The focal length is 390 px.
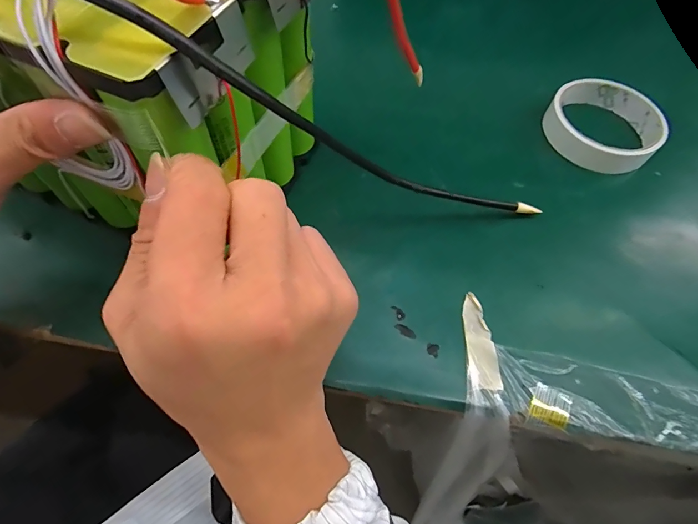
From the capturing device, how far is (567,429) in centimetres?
21.5

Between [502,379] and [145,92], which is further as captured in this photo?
[502,379]

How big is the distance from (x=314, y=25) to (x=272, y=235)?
48.7 centimetres

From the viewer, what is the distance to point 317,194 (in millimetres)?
288

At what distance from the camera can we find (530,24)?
497mm

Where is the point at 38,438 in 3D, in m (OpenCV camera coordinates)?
(-0.318, 0.181, 0.398)

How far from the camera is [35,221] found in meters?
0.26

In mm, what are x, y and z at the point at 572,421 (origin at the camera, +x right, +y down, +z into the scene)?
(123, 88, 214)

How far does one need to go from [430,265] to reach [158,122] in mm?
182

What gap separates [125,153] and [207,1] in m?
0.07

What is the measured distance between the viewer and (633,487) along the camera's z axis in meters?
0.40

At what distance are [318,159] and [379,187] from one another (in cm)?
5.3

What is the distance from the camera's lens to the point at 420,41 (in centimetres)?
51.6

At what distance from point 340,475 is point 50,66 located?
0.676 ft

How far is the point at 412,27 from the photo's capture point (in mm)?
504

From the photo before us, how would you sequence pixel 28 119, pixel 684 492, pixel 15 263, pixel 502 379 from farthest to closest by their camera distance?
1. pixel 684 492
2. pixel 15 263
3. pixel 502 379
4. pixel 28 119

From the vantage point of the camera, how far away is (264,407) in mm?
152

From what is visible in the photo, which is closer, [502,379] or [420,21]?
[502,379]

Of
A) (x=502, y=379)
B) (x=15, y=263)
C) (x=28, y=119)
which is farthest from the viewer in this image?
(x=15, y=263)

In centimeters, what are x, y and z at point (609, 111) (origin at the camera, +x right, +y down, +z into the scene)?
(22.8, -13.1, 34.1)

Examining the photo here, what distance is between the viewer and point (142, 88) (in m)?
0.13

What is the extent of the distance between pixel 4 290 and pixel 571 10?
644 millimetres
